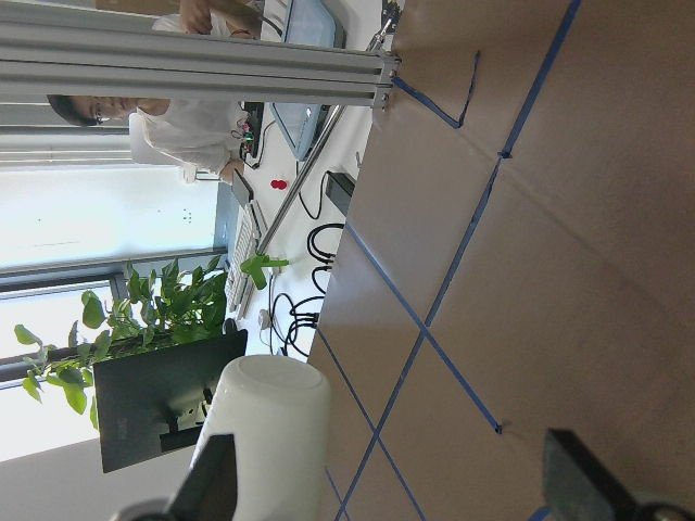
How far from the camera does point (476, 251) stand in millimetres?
556

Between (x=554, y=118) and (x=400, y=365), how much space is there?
39.7cm

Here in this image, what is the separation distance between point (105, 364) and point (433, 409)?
66.1 cm

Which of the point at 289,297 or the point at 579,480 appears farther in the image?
the point at 289,297

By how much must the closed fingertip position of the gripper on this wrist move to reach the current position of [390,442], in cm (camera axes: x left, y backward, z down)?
(-5.0, -60.4, 21.7)

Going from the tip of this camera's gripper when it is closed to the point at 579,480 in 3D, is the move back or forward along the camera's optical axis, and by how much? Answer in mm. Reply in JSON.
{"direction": "back", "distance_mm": 38}

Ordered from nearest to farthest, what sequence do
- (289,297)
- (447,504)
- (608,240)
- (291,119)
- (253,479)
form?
1. (253,479)
2. (608,240)
3. (447,504)
4. (291,119)
5. (289,297)

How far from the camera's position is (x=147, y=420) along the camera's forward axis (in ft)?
3.792

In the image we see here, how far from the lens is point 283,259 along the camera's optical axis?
49.29 inches

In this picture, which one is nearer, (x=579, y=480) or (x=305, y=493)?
(x=579, y=480)

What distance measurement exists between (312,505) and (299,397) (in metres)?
0.062

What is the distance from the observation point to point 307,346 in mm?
1087

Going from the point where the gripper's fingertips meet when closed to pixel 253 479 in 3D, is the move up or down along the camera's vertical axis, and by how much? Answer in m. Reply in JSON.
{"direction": "down", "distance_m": 0.055}

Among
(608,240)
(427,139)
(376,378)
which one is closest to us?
(608,240)

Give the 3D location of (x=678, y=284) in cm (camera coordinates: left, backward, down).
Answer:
(-24.4, -37.4, 1.8)

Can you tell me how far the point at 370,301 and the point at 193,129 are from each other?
3.674 feet

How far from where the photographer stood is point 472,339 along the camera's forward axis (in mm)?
575

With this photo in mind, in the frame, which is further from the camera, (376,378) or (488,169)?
(376,378)

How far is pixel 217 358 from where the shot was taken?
1.129 meters

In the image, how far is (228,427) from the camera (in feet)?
0.884

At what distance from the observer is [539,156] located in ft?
1.536

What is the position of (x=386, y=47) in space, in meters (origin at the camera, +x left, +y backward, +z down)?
(-0.055, -0.765, -0.324)

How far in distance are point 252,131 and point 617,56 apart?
104.1 centimetres

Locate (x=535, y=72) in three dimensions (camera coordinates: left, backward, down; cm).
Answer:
(-17.0, -46.1, -17.2)

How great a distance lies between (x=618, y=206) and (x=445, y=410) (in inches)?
13.39

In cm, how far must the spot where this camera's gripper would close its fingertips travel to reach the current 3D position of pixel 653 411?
33.8

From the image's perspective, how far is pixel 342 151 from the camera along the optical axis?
93.0 centimetres
